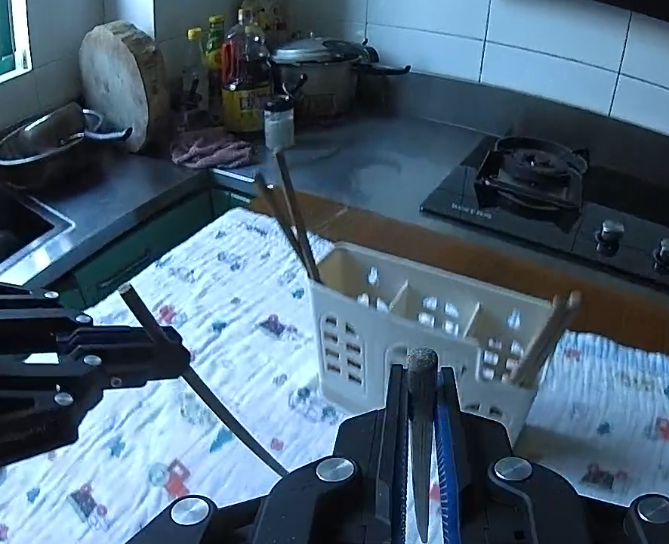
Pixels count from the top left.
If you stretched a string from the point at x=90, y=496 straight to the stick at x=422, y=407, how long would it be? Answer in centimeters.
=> around 37.9 centimeters
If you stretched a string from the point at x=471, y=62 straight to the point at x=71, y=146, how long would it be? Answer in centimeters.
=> around 93.1 centimeters
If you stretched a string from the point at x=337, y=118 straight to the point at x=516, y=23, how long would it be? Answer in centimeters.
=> around 49.6 centimeters
